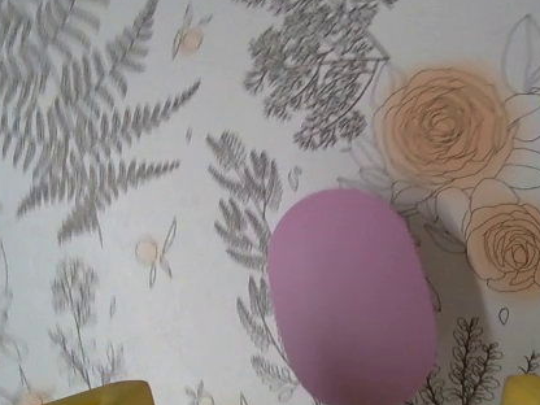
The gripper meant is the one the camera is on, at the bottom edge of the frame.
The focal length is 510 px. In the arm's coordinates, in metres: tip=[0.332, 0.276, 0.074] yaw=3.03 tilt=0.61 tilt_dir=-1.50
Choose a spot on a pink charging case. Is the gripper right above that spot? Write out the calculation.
Pink charging case: at (349, 299)
Spot straight below the gripper: (345, 372)
Offset right in the picture: about 0.002 m
Offset up in the picture: about 0.018 m
Picture right, in the arm's axes = (cos(yaw), sin(yaw)) = (cos(3.03), sin(3.03)) = (-0.994, 0.111)
Picture up, in the arm's axes = (-sin(yaw), cos(yaw)) = (-0.111, -0.994)
Move = offset right * picture right + offset up * picture up = 0.002 * (-0.994, 0.111) + 0.018 * (-0.111, -0.994) = (-0.004, -0.018) m
Target = tip + move = (0.332, 0.276) + (-0.004, -0.018) = (0.328, 0.258) m
Length of the move = sqrt((-0.004)^2 + (-0.018)^2) = 0.018 m
Lined up (within 0.02 m)? 0.018 < 0.02, so yes
